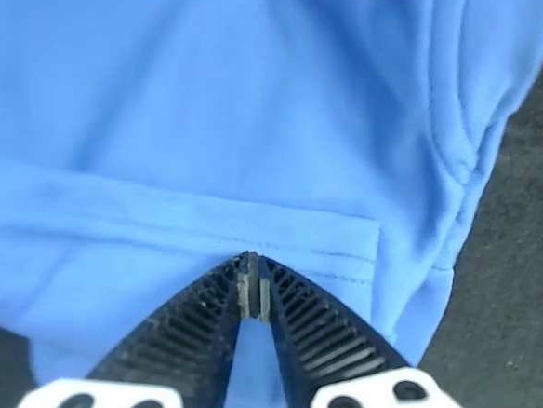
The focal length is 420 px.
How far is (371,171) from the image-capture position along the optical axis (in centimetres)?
12.7

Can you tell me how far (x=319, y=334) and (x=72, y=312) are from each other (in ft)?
0.242

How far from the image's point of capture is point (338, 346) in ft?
0.299

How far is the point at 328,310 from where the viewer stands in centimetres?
10.1

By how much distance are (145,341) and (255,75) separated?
7.7 centimetres

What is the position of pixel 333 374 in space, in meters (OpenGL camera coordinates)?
(0.012, -0.034, -0.085)

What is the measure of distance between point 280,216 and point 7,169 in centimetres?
8.1

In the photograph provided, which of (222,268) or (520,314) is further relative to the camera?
(520,314)

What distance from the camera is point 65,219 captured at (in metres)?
0.125

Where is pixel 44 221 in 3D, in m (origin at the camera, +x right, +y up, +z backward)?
(-0.066, -0.005, -0.125)

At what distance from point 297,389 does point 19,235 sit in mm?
92

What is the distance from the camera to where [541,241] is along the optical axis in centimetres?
14.3

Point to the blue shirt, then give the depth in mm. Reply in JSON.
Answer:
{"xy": [217, 86], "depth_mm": 124}

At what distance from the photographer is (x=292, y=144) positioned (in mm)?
126

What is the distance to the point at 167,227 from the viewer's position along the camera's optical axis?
0.127 metres

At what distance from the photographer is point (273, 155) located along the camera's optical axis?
0.416ft
